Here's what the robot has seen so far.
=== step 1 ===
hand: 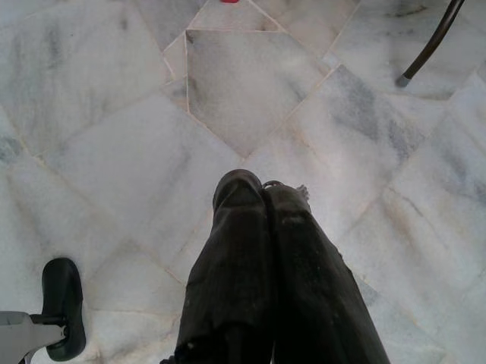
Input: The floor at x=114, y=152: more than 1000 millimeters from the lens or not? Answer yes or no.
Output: no
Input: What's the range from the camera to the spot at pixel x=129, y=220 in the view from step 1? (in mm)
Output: 649 millimeters
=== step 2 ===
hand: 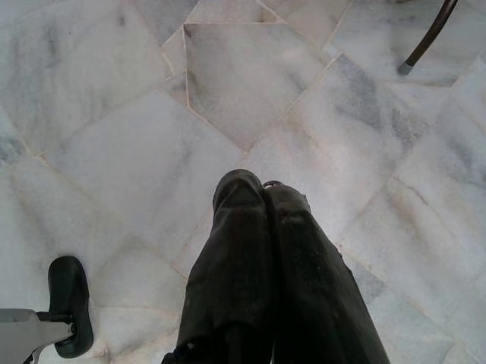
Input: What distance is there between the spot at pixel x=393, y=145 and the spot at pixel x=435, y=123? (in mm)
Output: 114 millimeters
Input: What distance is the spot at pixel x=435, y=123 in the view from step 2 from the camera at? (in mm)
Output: 710 millimeters
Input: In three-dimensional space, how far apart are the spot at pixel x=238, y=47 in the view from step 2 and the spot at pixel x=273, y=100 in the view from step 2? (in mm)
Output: 151 millimeters
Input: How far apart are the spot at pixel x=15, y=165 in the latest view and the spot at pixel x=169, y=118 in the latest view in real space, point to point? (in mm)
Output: 341 millimeters
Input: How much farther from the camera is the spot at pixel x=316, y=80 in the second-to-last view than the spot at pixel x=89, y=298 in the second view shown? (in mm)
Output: 96 millimeters
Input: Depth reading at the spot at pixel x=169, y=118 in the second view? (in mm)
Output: 682 millimeters
